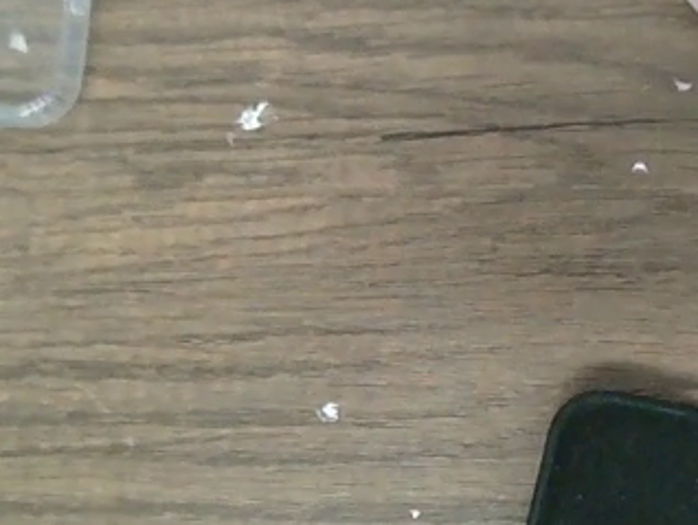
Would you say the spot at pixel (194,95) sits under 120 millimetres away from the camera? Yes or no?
no
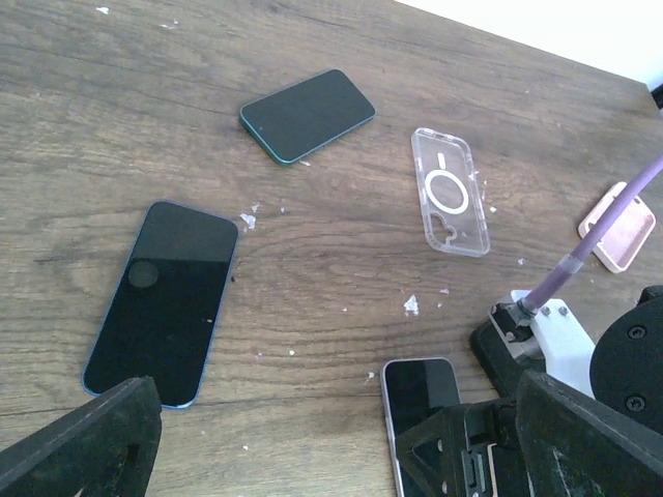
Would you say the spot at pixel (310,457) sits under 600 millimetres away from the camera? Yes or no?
yes
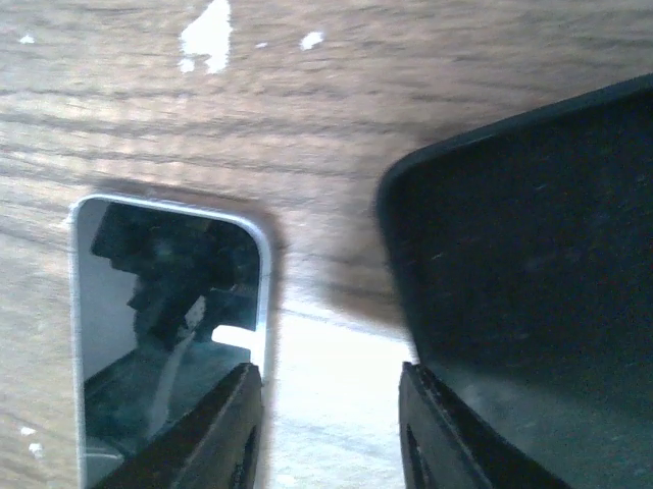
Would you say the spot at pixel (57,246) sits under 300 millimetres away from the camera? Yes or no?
yes
